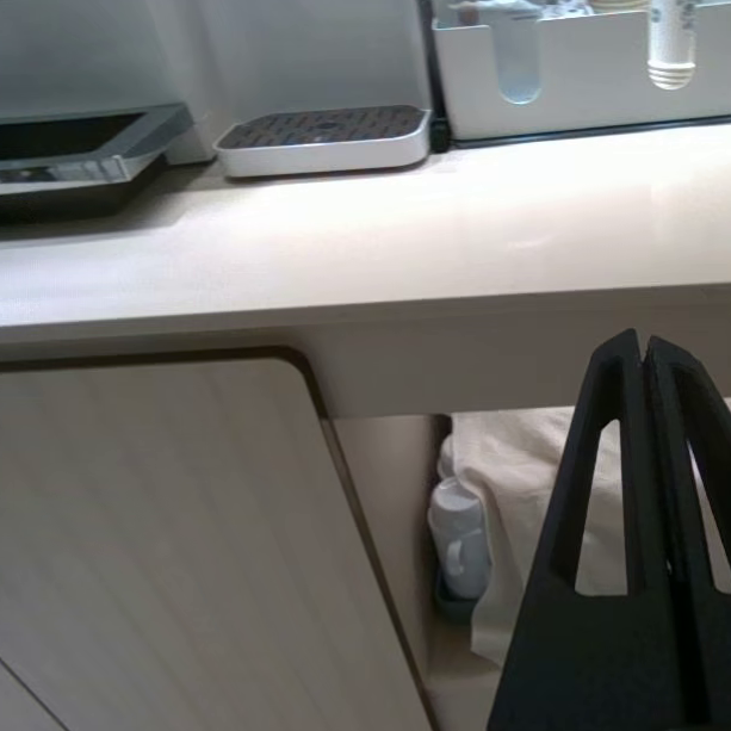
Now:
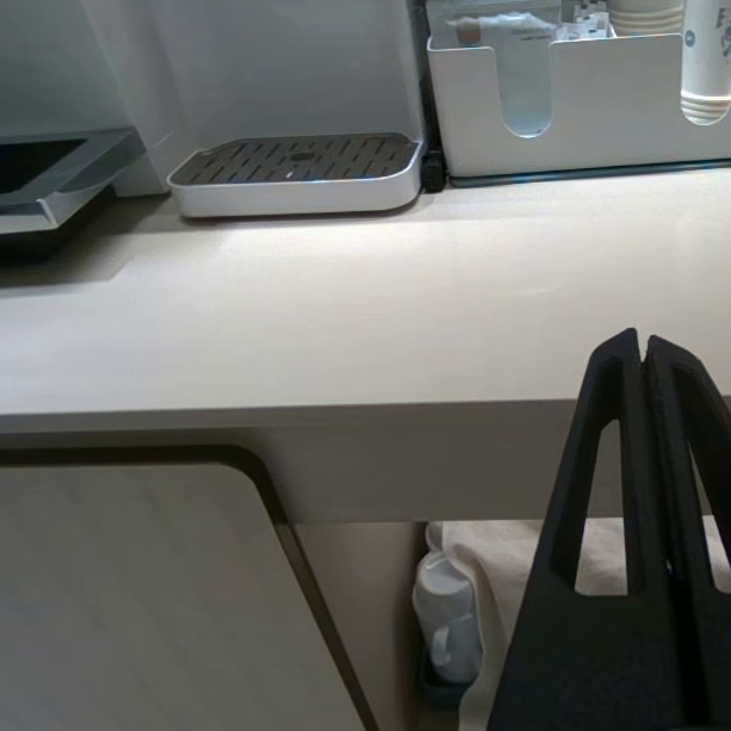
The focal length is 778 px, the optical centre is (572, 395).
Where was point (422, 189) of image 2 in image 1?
[431, 149]
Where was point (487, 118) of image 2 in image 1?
[485, 88]
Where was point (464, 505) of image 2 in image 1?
[476, 394]
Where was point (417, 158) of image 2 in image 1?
[426, 123]
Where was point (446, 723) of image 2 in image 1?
[461, 634]
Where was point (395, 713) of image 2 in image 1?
[416, 618]
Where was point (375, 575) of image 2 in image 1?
[397, 489]
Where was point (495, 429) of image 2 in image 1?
[501, 322]
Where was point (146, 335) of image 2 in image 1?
[209, 263]
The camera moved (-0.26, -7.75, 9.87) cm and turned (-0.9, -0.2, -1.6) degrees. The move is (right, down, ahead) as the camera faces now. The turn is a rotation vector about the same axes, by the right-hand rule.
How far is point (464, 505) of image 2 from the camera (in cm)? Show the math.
In image 1: (476, 394)
Lens distortion: small
With the camera's turn undone = (476, 394) rotated by (0.9, 0.2, 1.6) degrees = (479, 379)
Shift in y = 379 - 505 = -126 px
Pixels from centre = 379 - 395 = -16 px
Depth = (focal length · move down - pixels from centre · move ahead) / shift = (778 · (-7.75) - (-16) · 9.87) / (-126) = (-6029.5 - (-157.92)) / (-126) = -5871.58 / (-126) = 46.6 cm
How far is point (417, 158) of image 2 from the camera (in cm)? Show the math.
In image 1: (426, 123)
Lens distortion: small
With the camera's turn undone = (426, 123) rotated by (0.9, 0.2, 1.6) degrees = (436, 105)
Shift in y = 105 - 158 = -53 px
Pixels from centre = 105 - 395 = -290 px
Depth = (focal length · move down - pixels from centre · move ahead) / shift = (778 · (-7.75) - (-290) · 9.87) / (-53) = (-6029.5 - (-2862.3)) / (-53) = -3167.2 / (-53) = 59.8 cm
